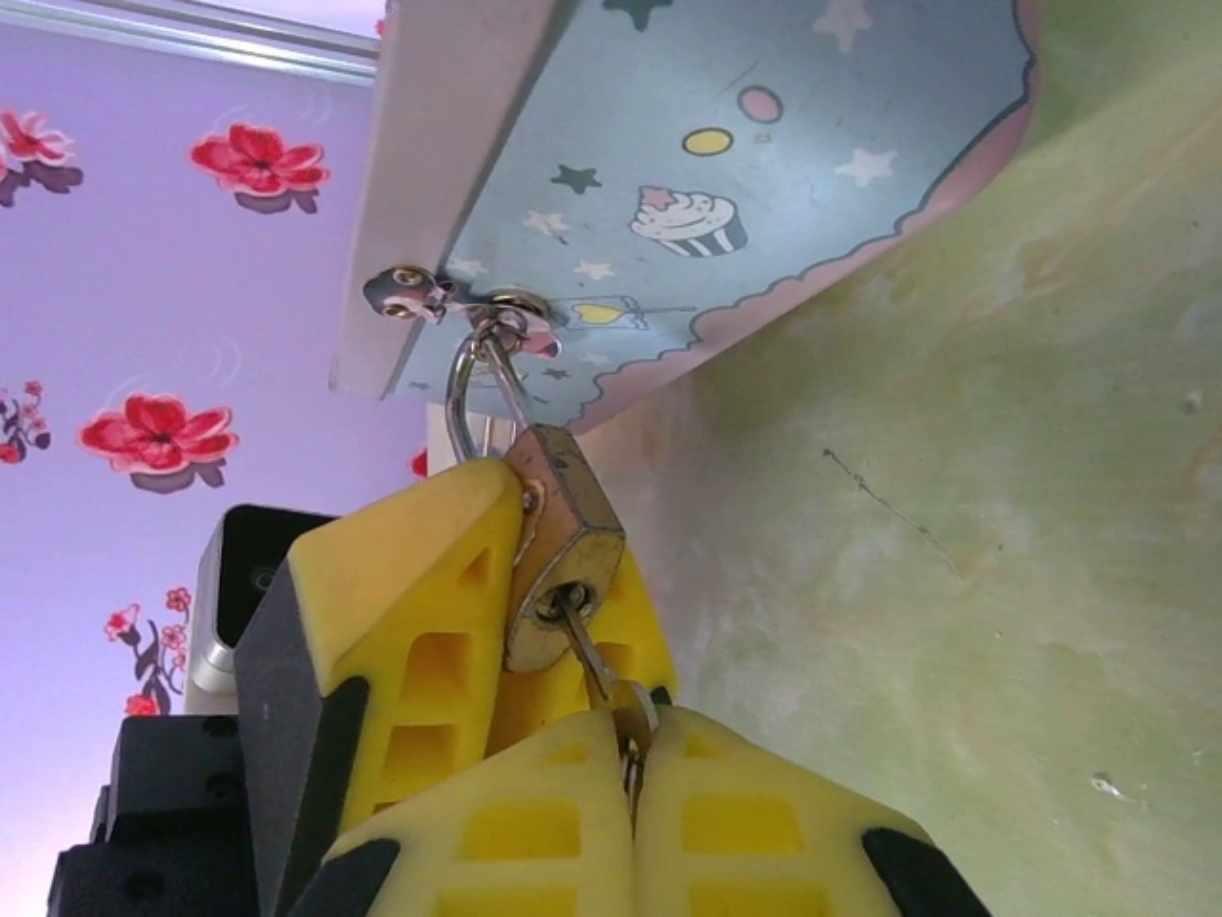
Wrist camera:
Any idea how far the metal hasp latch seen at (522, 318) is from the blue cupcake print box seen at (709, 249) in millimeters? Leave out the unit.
44
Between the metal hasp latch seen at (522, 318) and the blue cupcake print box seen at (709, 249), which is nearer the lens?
blue cupcake print box
